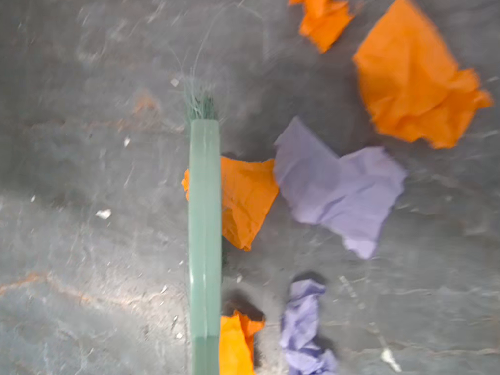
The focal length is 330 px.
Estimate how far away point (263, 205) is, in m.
0.225
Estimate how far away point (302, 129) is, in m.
0.215
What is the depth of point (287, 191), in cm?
22.1
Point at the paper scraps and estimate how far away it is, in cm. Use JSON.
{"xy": [416, 75], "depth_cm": 17.9}
